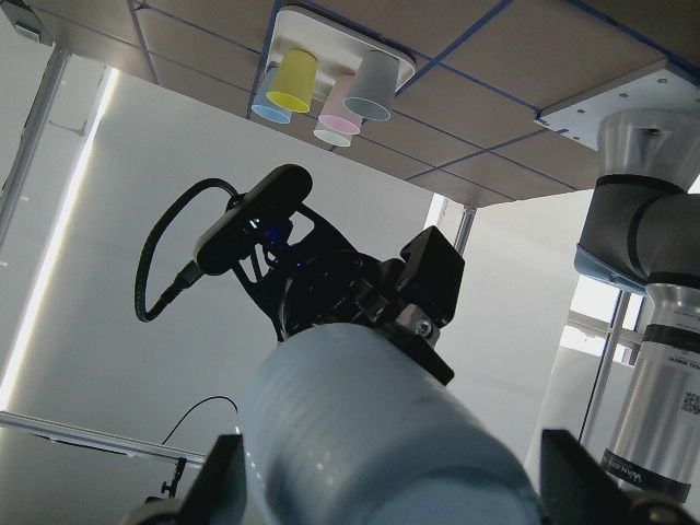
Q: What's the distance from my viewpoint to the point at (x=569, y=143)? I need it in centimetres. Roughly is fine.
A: About 89 cm.
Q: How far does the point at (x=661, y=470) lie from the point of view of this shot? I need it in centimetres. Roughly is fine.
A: Close to 53 cm.
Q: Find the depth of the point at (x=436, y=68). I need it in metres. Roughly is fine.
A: It's 0.77 m away.
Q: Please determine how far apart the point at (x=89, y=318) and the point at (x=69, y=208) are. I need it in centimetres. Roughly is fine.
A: Around 47 cm, point to point.
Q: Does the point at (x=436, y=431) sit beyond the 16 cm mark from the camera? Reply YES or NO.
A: NO.
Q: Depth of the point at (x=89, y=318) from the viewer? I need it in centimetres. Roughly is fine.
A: I'd say 216 cm.
